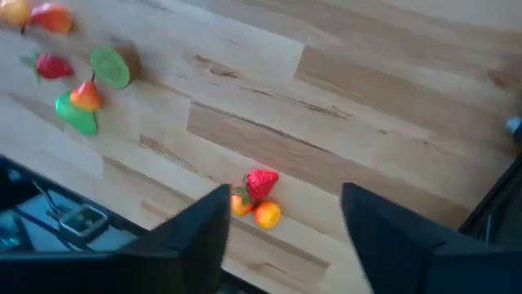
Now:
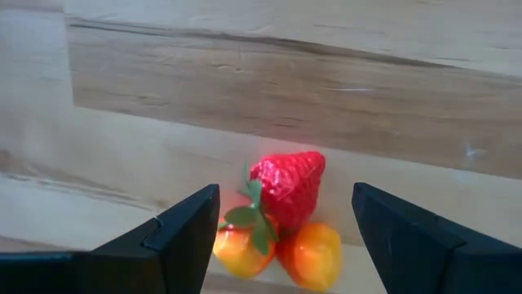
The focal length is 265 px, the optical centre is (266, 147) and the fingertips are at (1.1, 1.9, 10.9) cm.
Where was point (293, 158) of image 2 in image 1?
[265, 173]
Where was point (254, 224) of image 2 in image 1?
[243, 194]
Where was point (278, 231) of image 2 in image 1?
[254, 201]
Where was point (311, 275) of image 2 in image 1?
[261, 220]
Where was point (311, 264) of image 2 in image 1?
[262, 216]
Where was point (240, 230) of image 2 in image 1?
[237, 195]
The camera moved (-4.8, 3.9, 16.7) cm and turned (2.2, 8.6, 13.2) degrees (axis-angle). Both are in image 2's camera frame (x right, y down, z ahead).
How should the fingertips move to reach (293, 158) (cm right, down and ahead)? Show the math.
In image 1: (265, 173)
Lens distortion: small
With the camera's turn undone = (265, 173) rotated by (-2.2, -8.6, -13.2) degrees = (232, 188)
Parallax in x = 232 - 293 = -61 px
Pixels from centre = 232 - 266 = -34 px
Depth = (focal length × move right - pixels from centre × move ahead) / parallax = (265 × (-4.8) - (-34) × 16.7) / (-61) = (-1272 - (-567.8)) / (-61) = -704.2 / (-61) = 11.5 cm
Right of the camera = (x - centre x) × depth / focal length = (293 - 266) × 11.5 / 265 = 1.2 cm
Down from the camera = (y - centre y) × depth / focal length = (158 - 147) × 11.5 / 265 = 0.5 cm
From the fingertips = (right, down, depth) - fingertips = (1.2, 0.5, 11.5) - (1.1, 1.9, 10.9) = (0.1, -1.4, 0.6) cm
Between the fingers? maybe
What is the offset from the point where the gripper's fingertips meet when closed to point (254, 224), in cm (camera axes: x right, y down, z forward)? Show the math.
In image 1: (243, 194)
Lens distortion: small
With the camera's turn undone = (243, 194) rotated by (-2.2, -8.6, -13.2) degrees = (215, 214)
Parallax in x = 215 - 254 = -39 px
Pixels from centre = 215 - 266 = -51 px
Depth = (focal length × move right - pixels from centre × move ahead) / parallax = (265 × (-4.8) - (-51) × 16.7) / (-39) = (-1272 - (-851.7)) / (-39) = -420.3 / (-39) = 10.8 cm
Right of the camera = (x - centre x) × depth / focal length = (254 - 266) × 10.8 / 265 = -0.5 cm
Down from the camera = (y - centre y) × depth / focal length = (224 - 147) × 10.8 / 265 = 3.1 cm
From the fingertips = (right, down, depth) - fingertips = (-0.5, 3.1, 10.8) - (1.1, 1.9, 10.9) = (-1.6, 1.2, -0.1) cm
Between the fingers? maybe
